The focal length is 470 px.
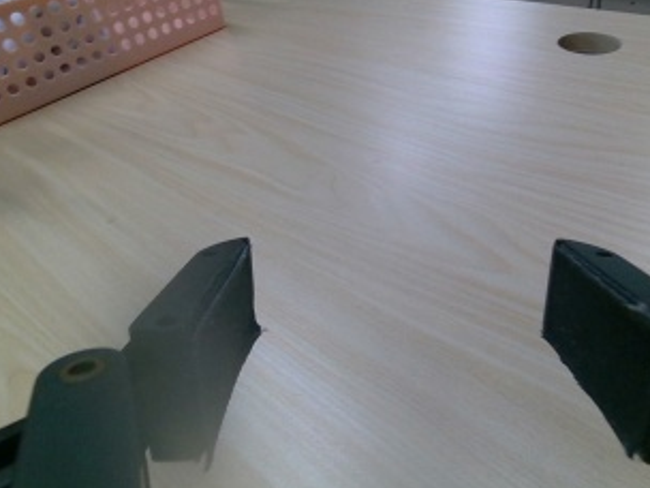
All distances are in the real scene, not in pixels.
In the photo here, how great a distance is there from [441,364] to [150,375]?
135 mm

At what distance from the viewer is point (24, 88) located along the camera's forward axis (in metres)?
0.406

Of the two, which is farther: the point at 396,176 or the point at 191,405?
the point at 396,176

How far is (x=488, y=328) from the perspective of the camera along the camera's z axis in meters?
0.188

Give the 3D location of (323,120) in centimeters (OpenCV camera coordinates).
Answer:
(0.0, -8.9, 33.5)

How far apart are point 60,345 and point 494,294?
0.195 metres

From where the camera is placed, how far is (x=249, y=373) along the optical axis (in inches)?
7.54

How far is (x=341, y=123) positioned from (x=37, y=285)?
0.208 metres

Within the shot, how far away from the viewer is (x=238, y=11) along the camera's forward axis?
559mm

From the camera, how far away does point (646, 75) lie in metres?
0.319

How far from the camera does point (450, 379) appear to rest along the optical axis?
0.573 feet

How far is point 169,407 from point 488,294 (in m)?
0.162

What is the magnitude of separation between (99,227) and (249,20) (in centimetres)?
35.0

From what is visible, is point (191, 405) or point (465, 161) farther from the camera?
point (465, 161)

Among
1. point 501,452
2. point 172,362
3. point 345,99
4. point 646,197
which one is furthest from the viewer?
point 345,99

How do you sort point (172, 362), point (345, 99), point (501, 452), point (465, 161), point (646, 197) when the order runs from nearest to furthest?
1. point (172, 362)
2. point (501, 452)
3. point (646, 197)
4. point (465, 161)
5. point (345, 99)

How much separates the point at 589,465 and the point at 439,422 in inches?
1.94

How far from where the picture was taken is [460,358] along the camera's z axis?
18.1 centimetres

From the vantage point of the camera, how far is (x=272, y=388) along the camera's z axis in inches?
7.28

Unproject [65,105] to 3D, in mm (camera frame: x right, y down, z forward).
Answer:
(-225, -120, 418)

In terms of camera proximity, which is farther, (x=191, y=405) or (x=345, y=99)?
(x=345, y=99)

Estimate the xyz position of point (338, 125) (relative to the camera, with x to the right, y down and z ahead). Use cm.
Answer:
(1.0, -8.4, 32.7)

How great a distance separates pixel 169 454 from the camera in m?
0.073
